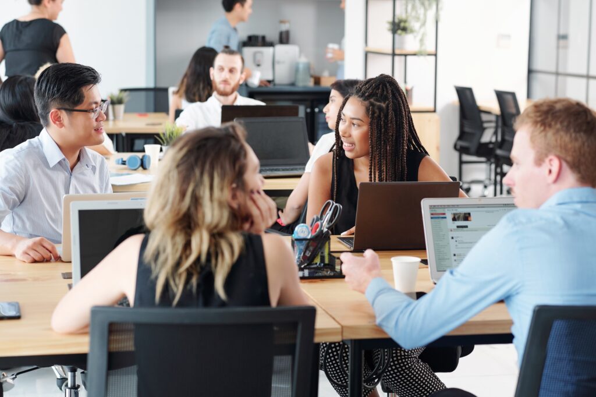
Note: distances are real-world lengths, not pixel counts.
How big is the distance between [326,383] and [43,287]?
58.3 inches

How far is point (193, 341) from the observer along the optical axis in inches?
50.3

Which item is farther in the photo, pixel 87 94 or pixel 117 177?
pixel 117 177

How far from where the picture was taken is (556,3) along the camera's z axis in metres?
7.45

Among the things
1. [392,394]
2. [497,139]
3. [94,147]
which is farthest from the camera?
[497,139]

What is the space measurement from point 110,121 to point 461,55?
132 inches

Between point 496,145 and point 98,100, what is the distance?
457cm

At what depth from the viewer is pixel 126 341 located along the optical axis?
1306 millimetres

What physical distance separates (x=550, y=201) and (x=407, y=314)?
35cm

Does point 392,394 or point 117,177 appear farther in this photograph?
point 117,177

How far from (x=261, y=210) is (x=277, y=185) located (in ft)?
6.94

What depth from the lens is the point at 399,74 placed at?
707 centimetres

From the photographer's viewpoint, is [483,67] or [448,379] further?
[483,67]

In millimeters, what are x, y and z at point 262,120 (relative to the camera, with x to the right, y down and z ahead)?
(-171, -380, 3904)

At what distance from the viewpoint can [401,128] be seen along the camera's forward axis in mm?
2801

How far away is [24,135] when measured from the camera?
10.9ft

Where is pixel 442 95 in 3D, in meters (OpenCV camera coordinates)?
(1.32, -0.95, 7.39)

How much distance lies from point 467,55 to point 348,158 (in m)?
4.89

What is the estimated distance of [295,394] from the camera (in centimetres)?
137

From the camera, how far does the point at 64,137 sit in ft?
8.66

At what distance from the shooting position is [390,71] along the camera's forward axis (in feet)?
23.2

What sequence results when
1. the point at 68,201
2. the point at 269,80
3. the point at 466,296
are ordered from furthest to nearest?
the point at 269,80
the point at 68,201
the point at 466,296

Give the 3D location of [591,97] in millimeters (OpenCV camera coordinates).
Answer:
(2507, -862, 6875)
